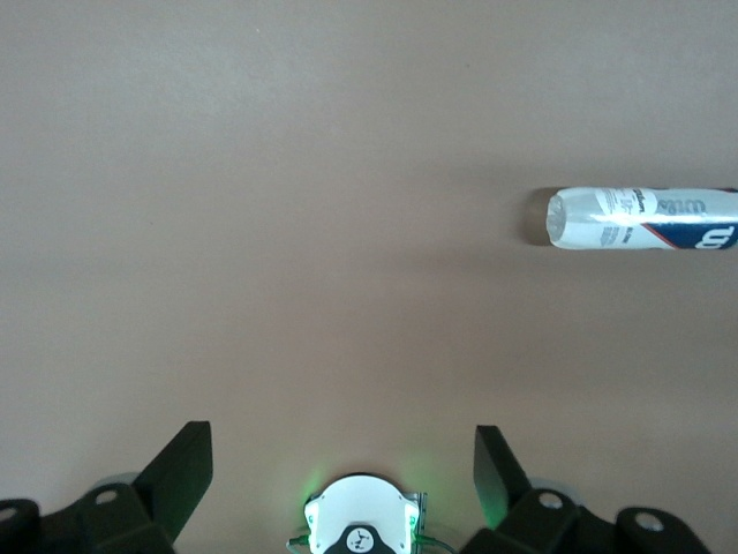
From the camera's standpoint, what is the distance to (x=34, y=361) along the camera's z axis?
2.134ft

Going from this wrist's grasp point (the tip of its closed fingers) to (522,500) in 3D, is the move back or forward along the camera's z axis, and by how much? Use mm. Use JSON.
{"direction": "back", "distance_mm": 54}

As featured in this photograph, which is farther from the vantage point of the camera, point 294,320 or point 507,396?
point 507,396

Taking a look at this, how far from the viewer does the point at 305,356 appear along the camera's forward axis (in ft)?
2.131

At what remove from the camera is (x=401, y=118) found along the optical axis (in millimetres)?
539

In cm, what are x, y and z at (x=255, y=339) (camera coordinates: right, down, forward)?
(-16.8, 8.3, 64.0)

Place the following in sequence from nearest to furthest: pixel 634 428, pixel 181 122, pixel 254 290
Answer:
pixel 181 122 → pixel 254 290 → pixel 634 428

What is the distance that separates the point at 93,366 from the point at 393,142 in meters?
0.538

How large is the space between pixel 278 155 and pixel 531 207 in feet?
1.077

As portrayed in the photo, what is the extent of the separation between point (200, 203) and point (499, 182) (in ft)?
1.260

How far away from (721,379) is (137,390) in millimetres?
880

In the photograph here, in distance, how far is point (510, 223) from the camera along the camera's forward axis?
585 millimetres

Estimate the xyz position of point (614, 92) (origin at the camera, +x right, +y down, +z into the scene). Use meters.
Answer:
(0.289, -0.226, 0.530)

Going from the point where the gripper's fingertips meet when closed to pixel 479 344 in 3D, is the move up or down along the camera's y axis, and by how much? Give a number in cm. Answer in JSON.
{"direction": "down", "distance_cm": 2.8}

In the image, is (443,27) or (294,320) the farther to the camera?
(294,320)

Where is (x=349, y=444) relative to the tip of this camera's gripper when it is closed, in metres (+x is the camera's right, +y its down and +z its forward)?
(-0.025, 0.195, 0.540)

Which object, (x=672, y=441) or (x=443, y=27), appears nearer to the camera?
(x=443, y=27)

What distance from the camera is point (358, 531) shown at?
64.7 cm

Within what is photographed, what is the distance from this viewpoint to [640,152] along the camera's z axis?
0.555 m

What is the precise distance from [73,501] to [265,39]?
784 mm

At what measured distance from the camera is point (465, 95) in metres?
0.530

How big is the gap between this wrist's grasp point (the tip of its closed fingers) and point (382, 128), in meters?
0.453

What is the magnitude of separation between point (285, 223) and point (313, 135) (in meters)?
0.116

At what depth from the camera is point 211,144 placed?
54.8 cm

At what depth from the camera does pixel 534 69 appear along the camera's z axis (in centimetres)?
52.1

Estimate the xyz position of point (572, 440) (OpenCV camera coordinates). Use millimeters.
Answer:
(317, 251, 705)

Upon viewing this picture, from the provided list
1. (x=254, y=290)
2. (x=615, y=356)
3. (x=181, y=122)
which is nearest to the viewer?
(x=181, y=122)
